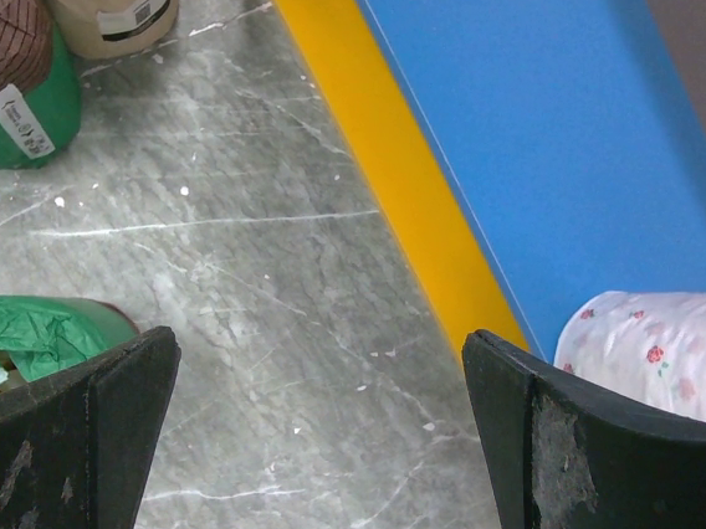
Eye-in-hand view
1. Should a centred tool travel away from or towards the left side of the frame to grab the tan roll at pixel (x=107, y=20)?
towards
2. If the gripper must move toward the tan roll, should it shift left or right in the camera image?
left
